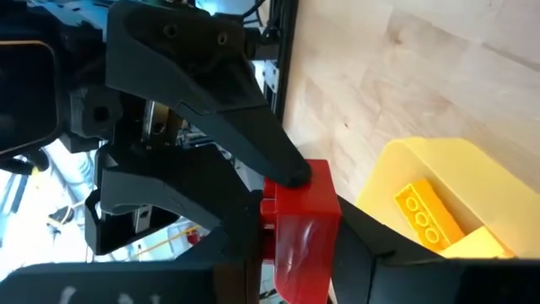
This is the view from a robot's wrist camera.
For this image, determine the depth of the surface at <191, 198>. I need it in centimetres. around 11.4 cm
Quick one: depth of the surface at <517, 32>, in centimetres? around 17.3 cm
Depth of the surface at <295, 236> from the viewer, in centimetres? around 8.3 cm
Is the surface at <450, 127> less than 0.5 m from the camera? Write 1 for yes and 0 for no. 1
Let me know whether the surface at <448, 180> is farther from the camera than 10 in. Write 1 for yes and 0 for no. 0
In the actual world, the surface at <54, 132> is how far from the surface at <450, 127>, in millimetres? around 271 mm
